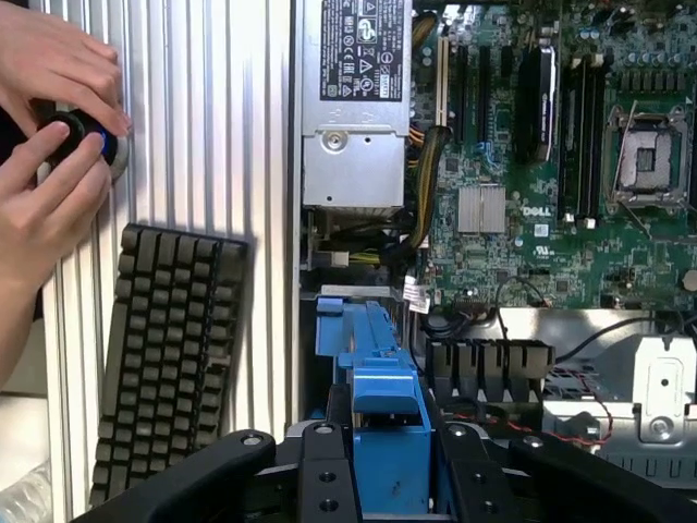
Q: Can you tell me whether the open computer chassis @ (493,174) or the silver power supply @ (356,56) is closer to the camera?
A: the silver power supply
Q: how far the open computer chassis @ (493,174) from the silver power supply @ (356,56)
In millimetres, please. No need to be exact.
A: 205 mm
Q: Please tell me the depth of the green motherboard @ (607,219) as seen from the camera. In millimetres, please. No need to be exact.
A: 410 mm
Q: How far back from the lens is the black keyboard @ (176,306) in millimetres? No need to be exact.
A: 416 mm
